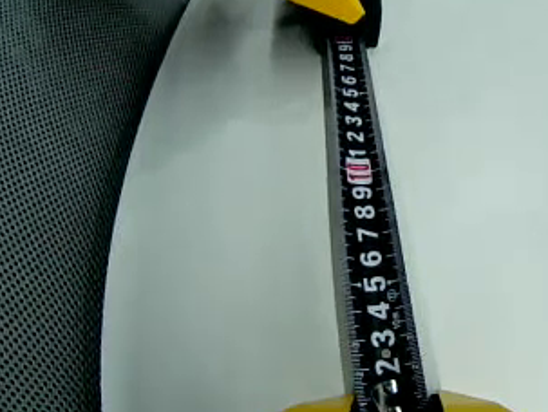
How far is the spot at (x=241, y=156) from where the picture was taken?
19 cm
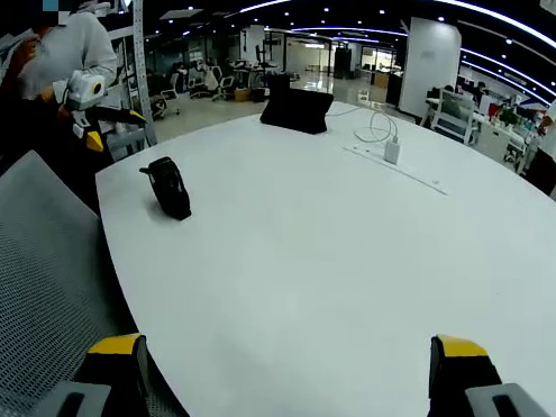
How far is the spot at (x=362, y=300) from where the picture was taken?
25 cm
